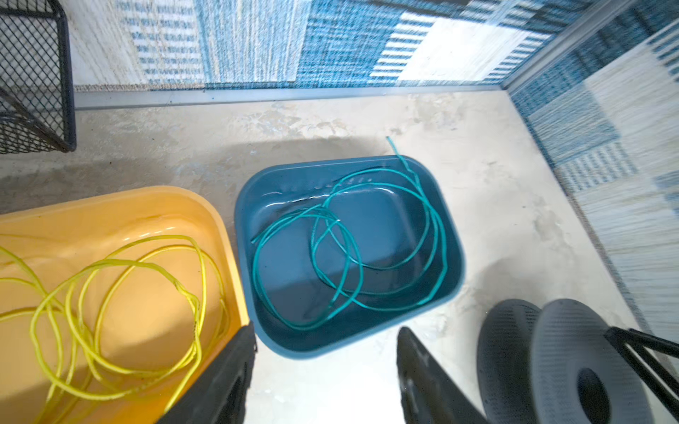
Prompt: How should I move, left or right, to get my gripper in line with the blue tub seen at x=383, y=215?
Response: Right, that's it.

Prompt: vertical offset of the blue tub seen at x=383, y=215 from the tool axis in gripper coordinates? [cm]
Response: The gripper should go 7.5 cm down.

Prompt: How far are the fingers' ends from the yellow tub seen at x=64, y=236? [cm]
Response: roughly 24.1 cm

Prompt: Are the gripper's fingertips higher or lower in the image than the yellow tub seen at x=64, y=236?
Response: The gripper's fingertips are lower in the image.

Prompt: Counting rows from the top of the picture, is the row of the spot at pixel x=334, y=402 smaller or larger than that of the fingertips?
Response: The row number is larger for the spot at pixel x=334, y=402.

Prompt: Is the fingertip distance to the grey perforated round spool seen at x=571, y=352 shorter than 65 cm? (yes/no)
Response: Yes

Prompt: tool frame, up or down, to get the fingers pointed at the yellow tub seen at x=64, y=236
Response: Move down.

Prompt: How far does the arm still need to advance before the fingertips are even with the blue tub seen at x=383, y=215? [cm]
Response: 23.0 cm in the pointing direction.

